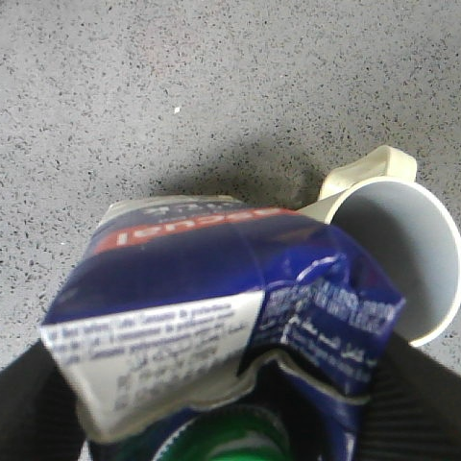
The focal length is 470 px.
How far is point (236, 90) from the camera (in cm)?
33.1
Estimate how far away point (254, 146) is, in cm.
32.8
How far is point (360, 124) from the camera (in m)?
0.356
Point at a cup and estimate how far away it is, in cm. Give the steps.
Position in the image: (372, 197)
Edge pixels: (343, 167), (457, 309)
Size in pixels = √((457 - 343)² + (309 - 167)²) = 182 px
Physical size ≈ 10.6 cm
Depth = focal length · physical size / size in pixels = 470 · 10.6 / 182 = 27.4 cm
